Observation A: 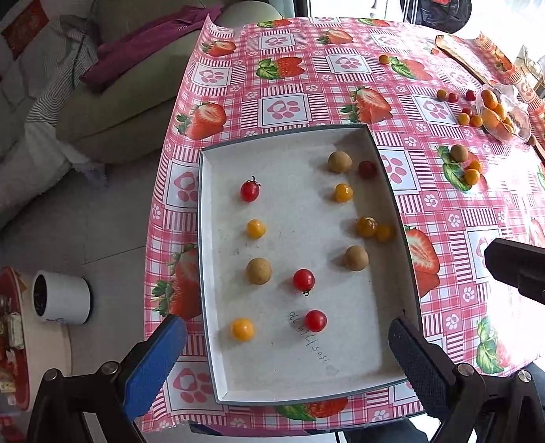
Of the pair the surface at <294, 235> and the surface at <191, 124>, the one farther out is the surface at <191, 124>.
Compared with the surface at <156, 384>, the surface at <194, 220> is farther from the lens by 21.9 centimetres.
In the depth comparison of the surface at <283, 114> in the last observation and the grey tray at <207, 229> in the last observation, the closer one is the grey tray at <207, 229> in the last observation.
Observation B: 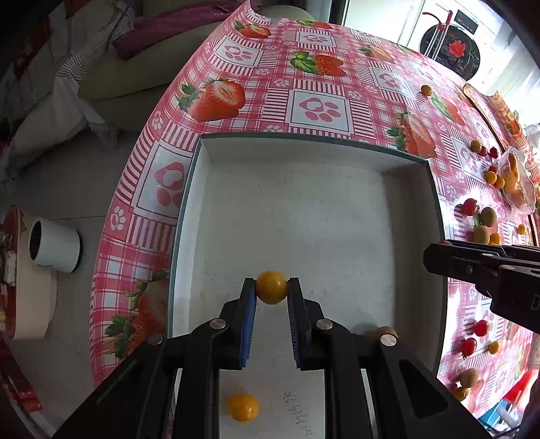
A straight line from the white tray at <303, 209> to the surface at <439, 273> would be 11.5 centimetres long.
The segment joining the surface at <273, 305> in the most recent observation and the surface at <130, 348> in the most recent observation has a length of 13.0 centimetres.
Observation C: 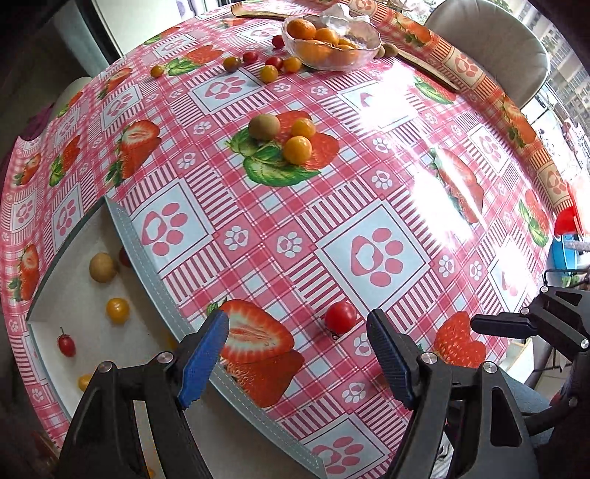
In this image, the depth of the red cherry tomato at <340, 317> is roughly 14.3 centimetres.
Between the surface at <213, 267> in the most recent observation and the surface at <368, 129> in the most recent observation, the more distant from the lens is the surface at <368, 129> in the most recent observation.
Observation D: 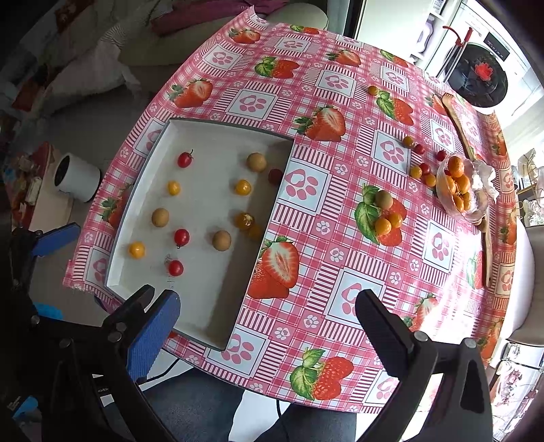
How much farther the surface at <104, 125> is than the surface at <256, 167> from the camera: 75.0 centimetres.
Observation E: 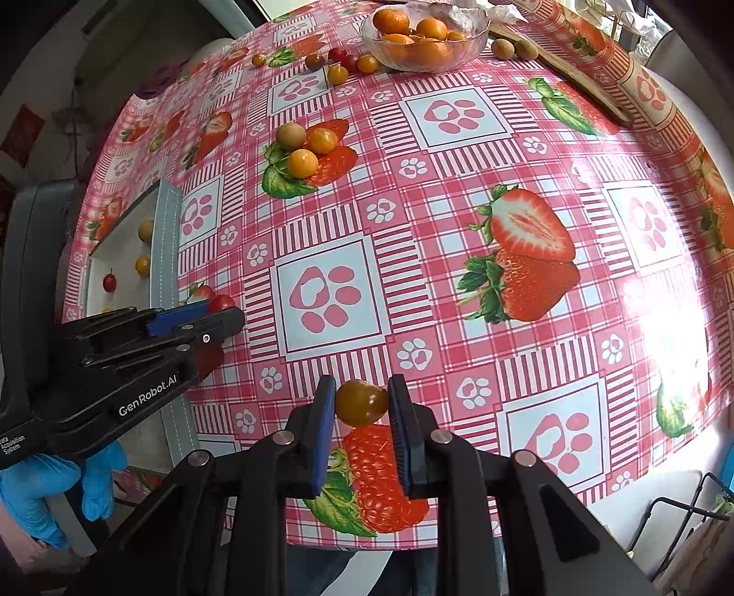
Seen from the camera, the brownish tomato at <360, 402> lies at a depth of 11.0 centimetres.
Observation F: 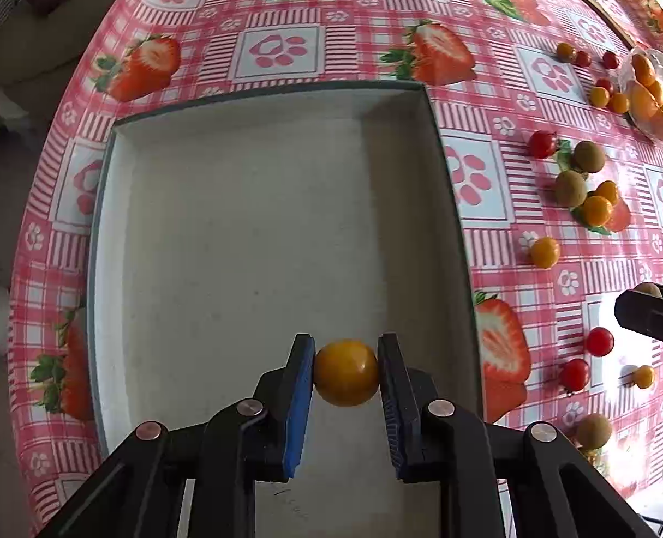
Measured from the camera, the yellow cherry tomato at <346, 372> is 10.7 centimetres away.
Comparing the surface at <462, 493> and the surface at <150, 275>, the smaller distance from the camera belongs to the surface at <462, 493>.
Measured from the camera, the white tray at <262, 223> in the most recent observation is 19.6 centimetres away.
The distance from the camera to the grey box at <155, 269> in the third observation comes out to 15.9 centimetres.
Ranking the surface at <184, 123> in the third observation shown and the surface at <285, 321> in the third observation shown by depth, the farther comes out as the surface at <184, 123> in the third observation shown.
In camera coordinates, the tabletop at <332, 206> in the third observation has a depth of 17.5 centimetres.
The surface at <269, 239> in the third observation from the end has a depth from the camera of 27.4 centimetres.
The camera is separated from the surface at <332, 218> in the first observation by 26.5 centimetres.
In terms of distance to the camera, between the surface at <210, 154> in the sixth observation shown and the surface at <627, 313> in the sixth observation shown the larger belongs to the surface at <210, 154> in the sixth observation shown.
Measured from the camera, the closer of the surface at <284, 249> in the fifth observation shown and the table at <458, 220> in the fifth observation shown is the table at <458, 220> in the fifth observation shown.
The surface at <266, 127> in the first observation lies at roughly 33.2 centimetres from the camera.
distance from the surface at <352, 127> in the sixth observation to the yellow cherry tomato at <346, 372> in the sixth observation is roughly 16.4 centimetres
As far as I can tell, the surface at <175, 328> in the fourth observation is 23.2 centimetres from the camera.
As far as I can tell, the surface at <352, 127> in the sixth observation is 21.0 centimetres from the camera.
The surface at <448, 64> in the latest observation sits 22.6 centimetres from the camera.
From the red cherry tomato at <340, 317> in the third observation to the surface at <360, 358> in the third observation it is 4.2 centimetres.
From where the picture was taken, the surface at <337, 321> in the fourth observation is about 25.0 centimetres away.
